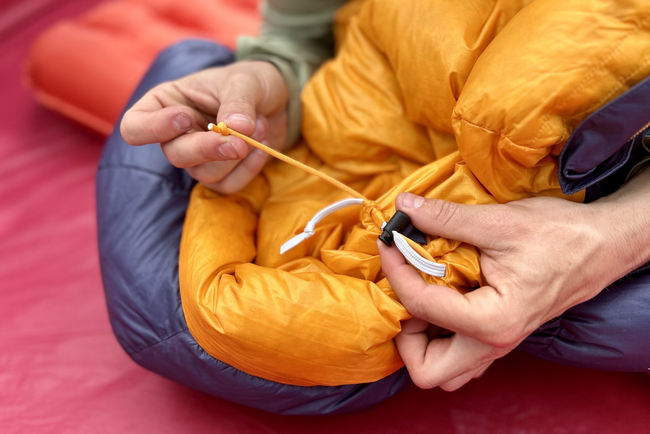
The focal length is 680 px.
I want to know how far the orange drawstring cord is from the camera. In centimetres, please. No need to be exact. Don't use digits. Forty centimetres
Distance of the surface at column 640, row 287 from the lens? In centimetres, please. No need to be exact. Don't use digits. Forty-one centimetres
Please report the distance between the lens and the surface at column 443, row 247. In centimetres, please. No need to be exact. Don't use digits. Thirty-eight centimetres
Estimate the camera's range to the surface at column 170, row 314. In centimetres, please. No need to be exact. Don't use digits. Forty-four centimetres
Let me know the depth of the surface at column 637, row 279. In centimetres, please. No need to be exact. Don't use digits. Forty-one centimetres
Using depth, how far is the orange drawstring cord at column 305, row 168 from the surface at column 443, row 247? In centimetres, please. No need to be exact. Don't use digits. Nine centimetres
